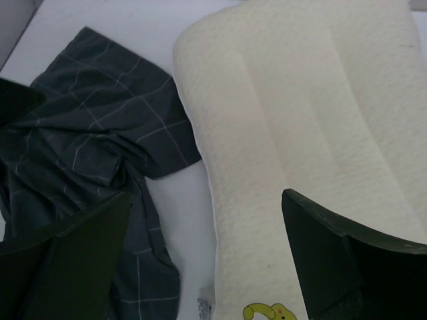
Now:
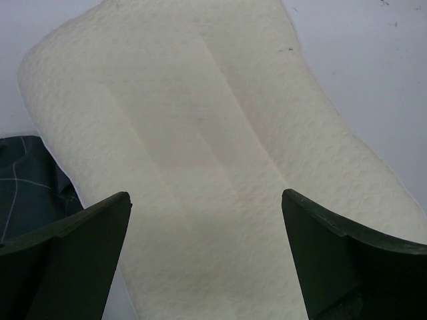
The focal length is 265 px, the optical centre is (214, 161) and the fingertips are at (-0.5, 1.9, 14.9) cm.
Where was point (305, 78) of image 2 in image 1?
[421, 70]
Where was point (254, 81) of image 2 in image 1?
[369, 68]
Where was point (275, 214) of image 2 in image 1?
[367, 180]
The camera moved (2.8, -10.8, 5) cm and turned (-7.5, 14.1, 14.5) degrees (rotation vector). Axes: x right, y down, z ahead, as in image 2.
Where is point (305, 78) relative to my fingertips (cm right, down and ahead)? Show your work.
Match in image 1: (421, 70)
Lens distortion: small
Without the rotation = (421, 70) rotated by (7.5, -14.1, -14.5) degrees = (311, 6)
Parallax in y = 6 - 78 = -72 px
Pixels from centre = 6 - 161 = -155 px
Depth = (focal length * move down - pixels from centre * move ahead) / parallax = (265 * (-10.8) - (-155) * 5) / (-72) = (-2862 - (-775)) / (-72) = -2087 / (-72) = 29.0 cm
Right of the camera ≈ 10.0 cm
Down from the camera ≈ -9.2 cm
Offset = (right, down, depth) - fingertips = (10.0, -9.2, 29.0) - (-0.5, 1.9, 14.9) = (10.5, -11.1, 14.1) cm
Between the fingers? no
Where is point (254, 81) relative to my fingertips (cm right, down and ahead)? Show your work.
Match in image 1: (369, 68)
Lens distortion: small
Without the rotation = (369, 68) rotated by (7.5, -14.1, -14.5) degrees = (268, 11)
Parallax in y = 11 - 81 = -70 px
Pixels from centre = 11 - 161 = -150 px
Depth = (focal length * move down - pixels from centre * move ahead) / parallax = (265 * (-10.8) - (-150) * 5) / (-70) = (-2862 - (-750)) / (-70) = -2112 / (-70) = 30.2 cm
Right of the camera ≈ 4.5 cm
Down from the camera ≈ -9.3 cm
Offset = (right, down, depth) - fingertips = (4.5, -9.3, 30.2) - (-0.5, 1.9, 14.9) = (5.0, -11.2, 15.3) cm
Between the fingers? no
